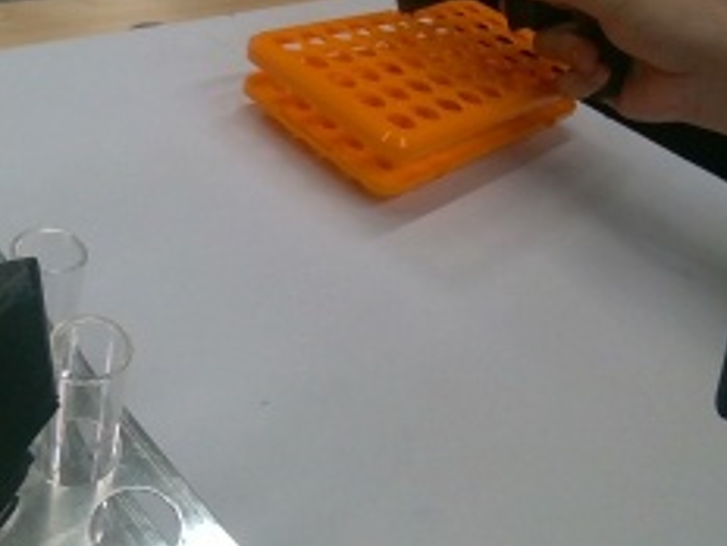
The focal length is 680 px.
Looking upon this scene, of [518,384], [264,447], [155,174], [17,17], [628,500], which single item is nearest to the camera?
[264,447]

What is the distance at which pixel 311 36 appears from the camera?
417mm

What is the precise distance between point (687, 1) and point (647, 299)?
158mm

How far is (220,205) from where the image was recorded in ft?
1.134

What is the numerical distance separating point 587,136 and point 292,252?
0.978 feet

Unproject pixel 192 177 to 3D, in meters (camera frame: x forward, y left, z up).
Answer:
(0.355, 0.091, 0.051)

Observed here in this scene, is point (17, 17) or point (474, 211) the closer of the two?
point (474, 211)

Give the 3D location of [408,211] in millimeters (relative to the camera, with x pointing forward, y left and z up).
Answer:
(389, -25, 35)

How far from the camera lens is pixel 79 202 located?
0.317 metres

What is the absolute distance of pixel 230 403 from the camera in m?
0.259

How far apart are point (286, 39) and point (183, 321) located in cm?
20.2

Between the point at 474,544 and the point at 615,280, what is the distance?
8.01 inches

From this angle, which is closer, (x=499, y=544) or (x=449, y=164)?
(x=499, y=544)

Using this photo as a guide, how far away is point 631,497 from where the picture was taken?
284mm

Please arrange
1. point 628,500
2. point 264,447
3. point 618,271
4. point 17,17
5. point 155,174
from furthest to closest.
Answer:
point 17,17, point 618,271, point 155,174, point 628,500, point 264,447

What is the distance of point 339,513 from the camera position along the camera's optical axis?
23.9 cm

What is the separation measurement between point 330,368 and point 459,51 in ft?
0.877

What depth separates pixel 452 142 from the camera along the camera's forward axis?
0.388 meters

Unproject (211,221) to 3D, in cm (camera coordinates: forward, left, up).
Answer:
(33.4, 7.6, 2.6)

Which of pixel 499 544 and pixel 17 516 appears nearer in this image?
pixel 17 516

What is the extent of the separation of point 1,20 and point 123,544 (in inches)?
17.78

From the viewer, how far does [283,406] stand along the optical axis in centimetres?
26.5

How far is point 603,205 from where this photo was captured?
0.457m
